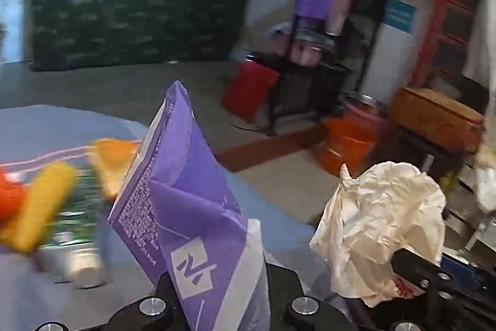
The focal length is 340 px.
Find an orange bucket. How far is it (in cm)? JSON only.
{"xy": [350, 141], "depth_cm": 170.1}
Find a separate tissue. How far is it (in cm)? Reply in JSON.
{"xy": [177, 215], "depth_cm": 8.8}
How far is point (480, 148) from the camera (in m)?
1.562
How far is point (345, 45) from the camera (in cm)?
219.7
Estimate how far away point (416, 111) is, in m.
1.483
